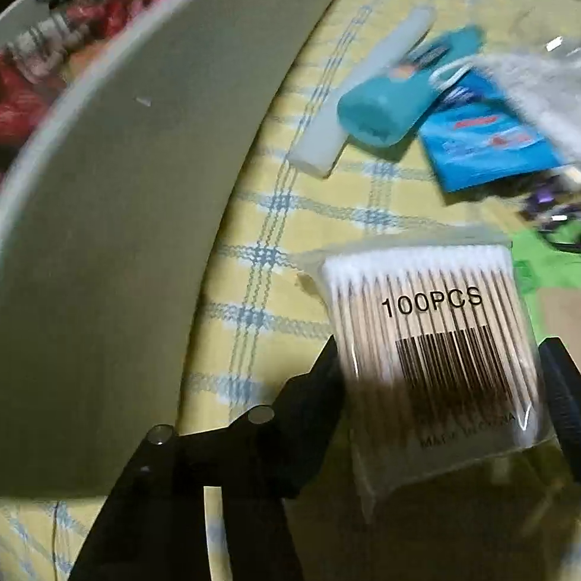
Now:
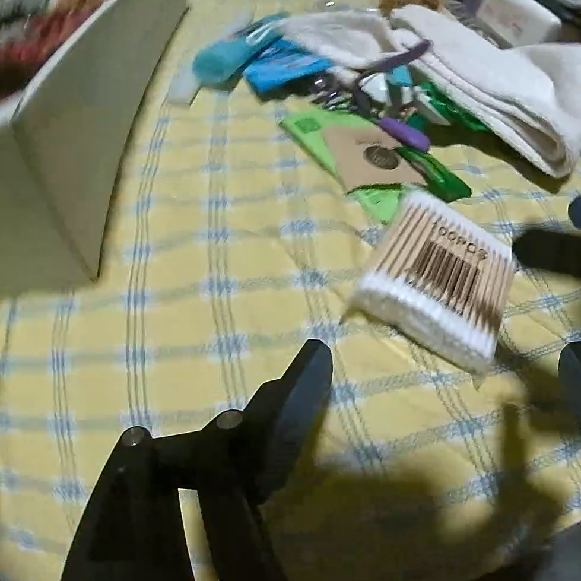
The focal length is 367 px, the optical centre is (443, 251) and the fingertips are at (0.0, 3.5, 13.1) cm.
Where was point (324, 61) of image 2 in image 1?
[545, 144]
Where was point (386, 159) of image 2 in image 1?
out of view
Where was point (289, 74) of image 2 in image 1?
[495, 162]
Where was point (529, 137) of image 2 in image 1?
out of view
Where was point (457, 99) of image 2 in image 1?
out of view
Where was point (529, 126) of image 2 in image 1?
out of view
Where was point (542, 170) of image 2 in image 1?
out of view
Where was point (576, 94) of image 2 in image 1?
out of view
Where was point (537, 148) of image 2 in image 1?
out of view
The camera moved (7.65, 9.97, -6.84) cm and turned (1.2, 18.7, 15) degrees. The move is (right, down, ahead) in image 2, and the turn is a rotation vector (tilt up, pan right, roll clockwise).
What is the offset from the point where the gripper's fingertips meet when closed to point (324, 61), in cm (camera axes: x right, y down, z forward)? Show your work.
Same point in image 1: (545, 144)
Lens distortion: too large to triangulate
Depth ≈ 26.4 cm
Right of the camera ≈ -10.0 cm
Down from the camera ≈ -15.8 cm
Offset = (right, down, depth) - fingertips = (-10.0, -15.8, 26.4) - (0.0, 3.5, 13.1) = (-10.0, -19.3, 13.3) cm
Between the fingers? no
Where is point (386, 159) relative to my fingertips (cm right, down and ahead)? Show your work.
Same point in image 1: out of view, so can't triangulate
Depth ≈ 23.1 cm
Right of the camera ≈ -3.7 cm
Down from the camera ≈ -6.0 cm
Offset = (right, down, depth) - fingertips = (-3.7, -6.0, 23.1) - (0.0, 3.5, 13.1) = (-3.7, -9.5, 10.0) cm
Between the fingers? no
